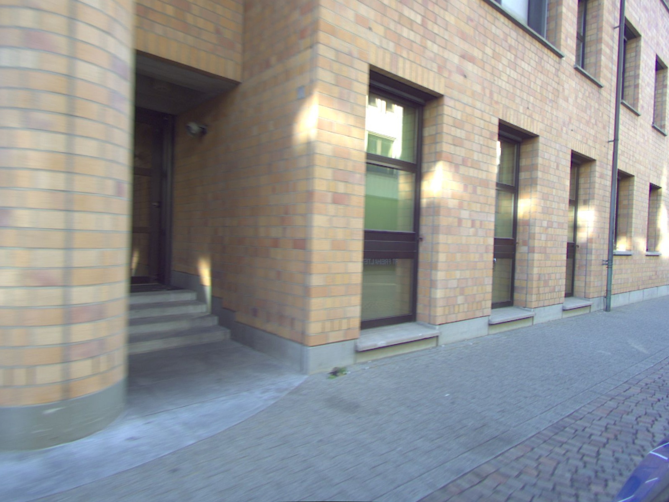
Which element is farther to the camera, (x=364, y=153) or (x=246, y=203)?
(x=246, y=203)

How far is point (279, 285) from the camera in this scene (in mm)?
4883

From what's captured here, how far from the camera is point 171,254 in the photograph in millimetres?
7279

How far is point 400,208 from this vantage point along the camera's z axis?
6041 mm

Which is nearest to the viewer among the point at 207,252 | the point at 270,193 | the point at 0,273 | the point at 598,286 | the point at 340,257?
the point at 0,273

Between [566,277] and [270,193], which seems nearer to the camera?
[270,193]

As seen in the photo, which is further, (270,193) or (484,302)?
(484,302)

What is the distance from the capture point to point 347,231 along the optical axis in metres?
4.73

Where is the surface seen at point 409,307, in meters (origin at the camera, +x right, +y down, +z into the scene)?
(1.13, 0.82, 6.29)

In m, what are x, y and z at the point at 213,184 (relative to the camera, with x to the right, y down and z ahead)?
(-1.81, -0.96, 6.15)

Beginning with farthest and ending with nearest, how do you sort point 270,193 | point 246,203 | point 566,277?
point 566,277
point 246,203
point 270,193

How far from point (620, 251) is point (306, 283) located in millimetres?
9828

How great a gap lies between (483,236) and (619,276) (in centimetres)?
675

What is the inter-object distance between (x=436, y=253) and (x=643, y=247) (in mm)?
9790

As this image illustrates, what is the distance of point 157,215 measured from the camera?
7471 mm

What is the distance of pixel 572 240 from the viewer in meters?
9.91

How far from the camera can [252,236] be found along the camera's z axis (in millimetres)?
5366

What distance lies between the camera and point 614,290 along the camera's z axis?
35.1 ft

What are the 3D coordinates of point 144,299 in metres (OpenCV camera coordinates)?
(-2.76, 0.68, 6.01)

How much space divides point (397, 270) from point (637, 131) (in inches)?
382

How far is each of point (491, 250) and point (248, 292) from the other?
3967 mm

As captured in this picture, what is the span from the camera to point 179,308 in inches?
236

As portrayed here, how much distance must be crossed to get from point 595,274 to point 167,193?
9.49 m
